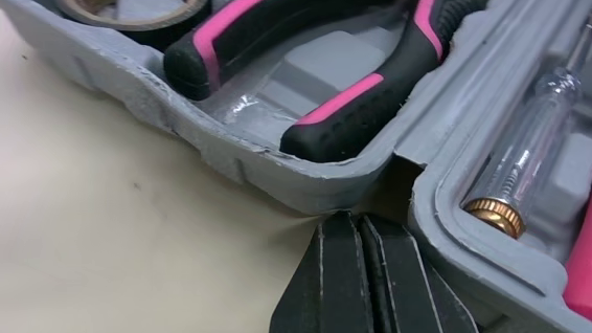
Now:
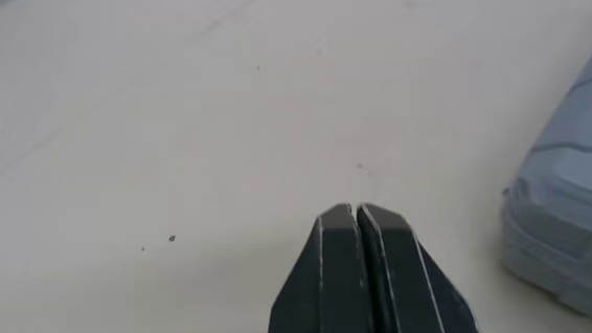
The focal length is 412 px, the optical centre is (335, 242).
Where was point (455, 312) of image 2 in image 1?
on the gripper
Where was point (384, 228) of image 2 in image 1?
on the gripper
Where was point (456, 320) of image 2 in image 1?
on the gripper
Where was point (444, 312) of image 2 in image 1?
on the gripper
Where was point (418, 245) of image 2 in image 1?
on the gripper
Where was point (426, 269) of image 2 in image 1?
on the gripper
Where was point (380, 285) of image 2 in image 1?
on the gripper
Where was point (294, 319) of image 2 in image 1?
on the gripper
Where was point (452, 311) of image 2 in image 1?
on the gripper
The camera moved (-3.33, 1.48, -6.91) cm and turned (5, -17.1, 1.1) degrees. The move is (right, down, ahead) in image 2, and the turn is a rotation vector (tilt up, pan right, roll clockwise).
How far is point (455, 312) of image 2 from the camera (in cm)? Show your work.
Match in image 1: it moves with the camera, so can't triangulate
Depth: about 6.2 cm
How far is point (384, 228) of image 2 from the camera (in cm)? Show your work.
Match in image 1: it moves with the camera, so can't triangulate
Depth: about 7.3 cm
